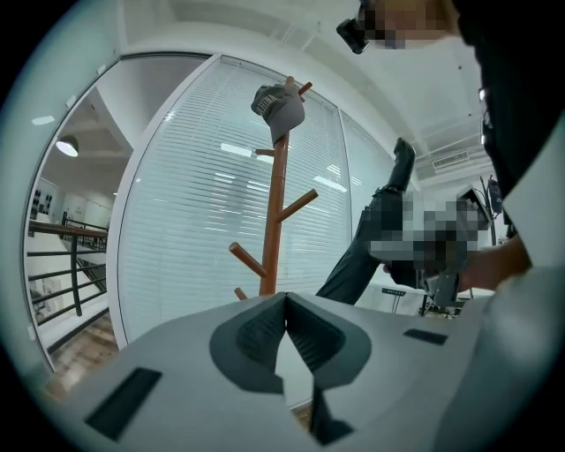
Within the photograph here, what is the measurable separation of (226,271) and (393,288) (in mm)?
830

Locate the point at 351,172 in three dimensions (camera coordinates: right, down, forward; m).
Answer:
(0.481, -0.371, 0.826)

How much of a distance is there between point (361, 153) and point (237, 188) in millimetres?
1099

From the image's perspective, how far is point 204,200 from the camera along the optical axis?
42.9 centimetres

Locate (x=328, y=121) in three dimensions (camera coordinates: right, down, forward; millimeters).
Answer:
(353, -797, 830)

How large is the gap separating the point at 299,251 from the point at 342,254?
0.29 meters

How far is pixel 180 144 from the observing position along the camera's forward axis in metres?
0.40

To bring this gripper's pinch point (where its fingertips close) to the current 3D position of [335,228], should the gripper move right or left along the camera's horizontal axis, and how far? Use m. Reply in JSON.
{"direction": "right", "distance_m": 0.279}

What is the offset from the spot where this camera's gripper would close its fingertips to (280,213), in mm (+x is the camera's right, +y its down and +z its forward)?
(-12, -78, 146)

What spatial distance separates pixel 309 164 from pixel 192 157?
0.55 meters

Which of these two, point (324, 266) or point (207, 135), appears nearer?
point (207, 135)

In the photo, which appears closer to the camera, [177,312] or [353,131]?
[177,312]

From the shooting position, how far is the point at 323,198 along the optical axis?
2.207 feet

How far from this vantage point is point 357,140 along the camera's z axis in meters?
0.98

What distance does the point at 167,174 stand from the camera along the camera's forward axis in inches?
14.63

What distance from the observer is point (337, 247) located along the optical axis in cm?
67.4

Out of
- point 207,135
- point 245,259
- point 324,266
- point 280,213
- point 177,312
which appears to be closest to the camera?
point 245,259

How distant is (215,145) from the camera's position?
46.4cm

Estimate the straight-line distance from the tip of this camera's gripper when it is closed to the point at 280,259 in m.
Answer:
0.42

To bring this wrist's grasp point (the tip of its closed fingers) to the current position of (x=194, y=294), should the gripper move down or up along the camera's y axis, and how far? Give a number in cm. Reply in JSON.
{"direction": "down", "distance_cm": 17.9}

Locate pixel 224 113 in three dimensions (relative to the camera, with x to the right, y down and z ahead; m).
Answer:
(-0.273, -0.535, 0.491)

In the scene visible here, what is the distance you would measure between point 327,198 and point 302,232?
25.7 cm

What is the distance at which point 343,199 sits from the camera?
74.7 centimetres

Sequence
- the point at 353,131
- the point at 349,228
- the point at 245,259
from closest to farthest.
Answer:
the point at 245,259 → the point at 349,228 → the point at 353,131

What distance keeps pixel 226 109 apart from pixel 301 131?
42.5 centimetres

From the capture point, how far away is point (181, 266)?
0.37 metres

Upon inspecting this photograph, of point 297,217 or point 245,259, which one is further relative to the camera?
point 297,217
